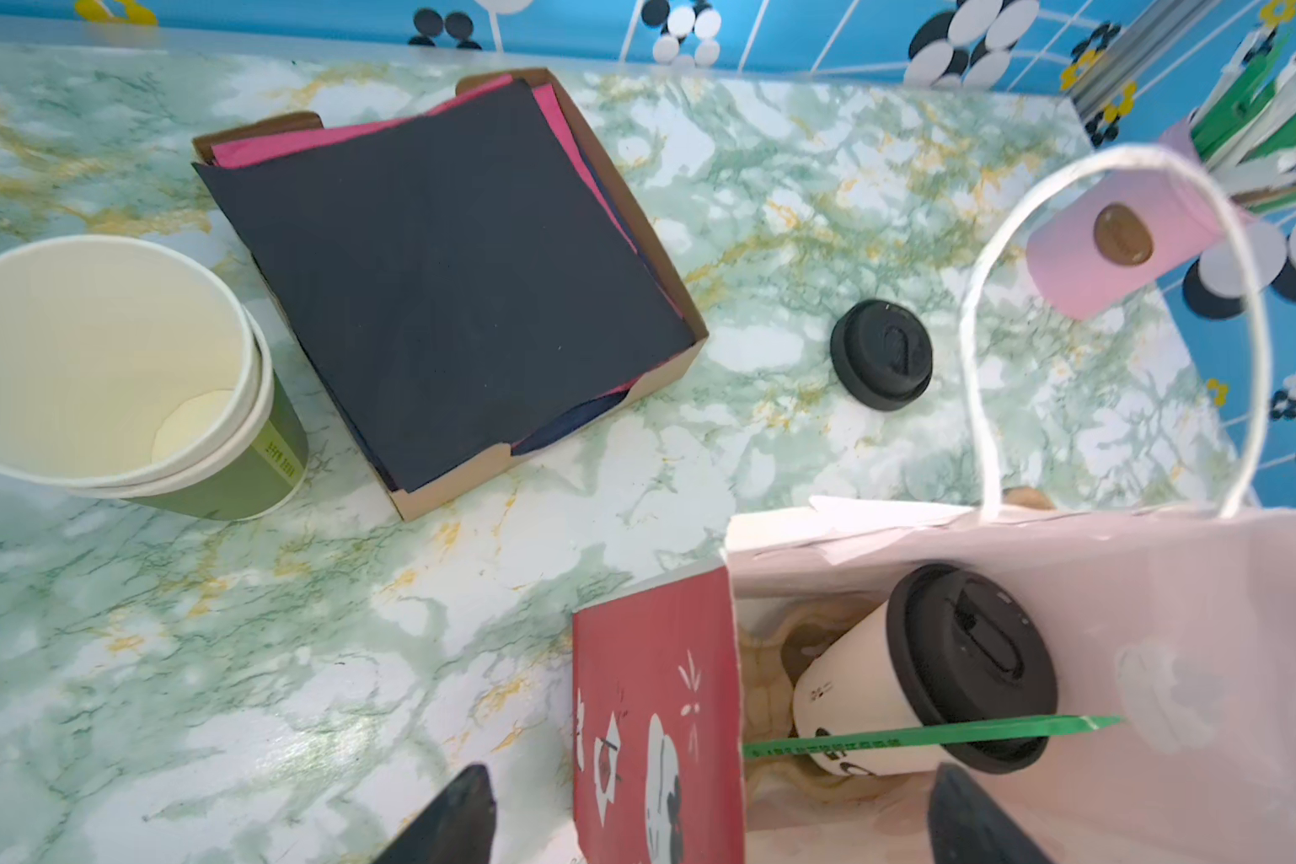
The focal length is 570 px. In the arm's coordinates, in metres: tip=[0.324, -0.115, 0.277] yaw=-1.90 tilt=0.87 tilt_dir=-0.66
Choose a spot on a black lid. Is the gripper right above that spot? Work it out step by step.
Black lid: pixel (971, 667)
Where the gripper would land: (540, 720)
Offset right in the image ~ 0.166 m
Offset up in the image ~ 0.023 m
Image right, in the arm's axes = (cos(yaw), sin(yaw)) = (cos(-1.90), sin(-1.90)) = (-0.323, -0.946)
Image up, in the arm's axes = (-sin(yaw), cos(yaw)) = (0.946, -0.323)
Move = offset right * image right + offset up * image up = 0.166 * (-0.323, -0.946) + 0.023 * (0.946, -0.323) = (-0.032, -0.164) m
Goal = tip + move = (0.324, -0.115) + (-0.032, -0.164) = (0.292, -0.279) m
Distance to move = sqrt((-0.032)**2 + (-0.164)**2) = 0.167 m
Lined up (within 0.02 m)? 0.167 >= 0.02, so no
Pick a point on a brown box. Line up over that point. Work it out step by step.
Brown box: pixel (447, 490)
Where the gripper would land: (540, 720)
Offset right in the image ~ -0.064 m
Offset up in the image ~ 0.116 m
Image right, in the arm's axes = (cos(yaw), sin(yaw)) = (cos(-1.90), sin(-1.90)) = (-0.323, -0.946)
Image up, in the arm's axes = (-sin(yaw), cos(yaw)) = (0.946, -0.323)
Move = offset right * image right + offset up * image up = -0.064 * (-0.323, -0.946) + 0.116 * (0.946, -0.323) = (0.130, 0.023) m
Goal = tip + move = (0.324, -0.115) + (0.130, 0.023) = (0.454, -0.092) m
Distance to move = sqrt(0.130**2 + 0.023**2) = 0.132 m
Lined up already (within 0.02 m)? 0.132 >= 0.02, so no
